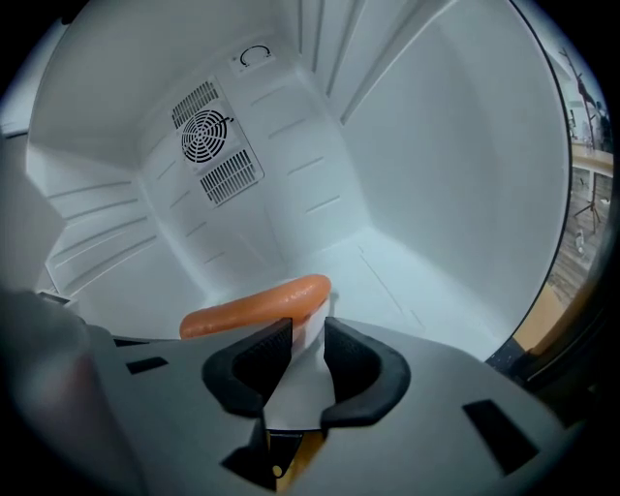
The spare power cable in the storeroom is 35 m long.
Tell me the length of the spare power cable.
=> 35 m
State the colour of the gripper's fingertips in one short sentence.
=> The gripper's fingertips are black.
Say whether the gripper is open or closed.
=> Partly open
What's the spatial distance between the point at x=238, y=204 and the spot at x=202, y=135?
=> ~4.7 inches
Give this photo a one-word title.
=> Fridge
